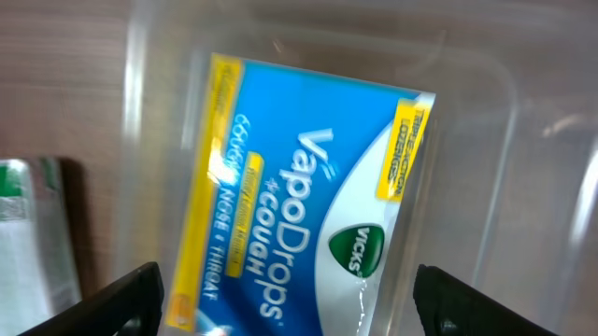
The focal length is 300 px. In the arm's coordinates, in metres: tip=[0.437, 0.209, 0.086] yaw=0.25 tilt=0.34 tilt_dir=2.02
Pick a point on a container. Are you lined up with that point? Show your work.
Container: pixel (497, 224)
Going straight down, the gripper lands at: (300, 248)
Error right in the picture ≈ 0.115 m
Error up in the picture ≈ -0.008 m (as if seen from straight overhead; perspective puts the point's pixel above the landing spot)
Picture right, in the arm's axes = (cos(yaw), sin(yaw)) = (cos(0.25), sin(0.25)) = (0.969, 0.247)
Picture up, in the arm's axes = (-sin(yaw), cos(yaw)) = (-0.247, 0.969)
Move = error right × picture right + error up × picture up = 0.115 × (0.969, 0.247) + (-0.008) × (-0.247, 0.969) = (0.113, 0.021) m
Goal = tip + move = (0.437, 0.209) + (0.113, 0.021) = (0.550, 0.230) m
Length of the move = √(0.113² + 0.021²) = 0.115 m
Lined up (within 0.02 m)? 0.115 ≥ 0.02, so no
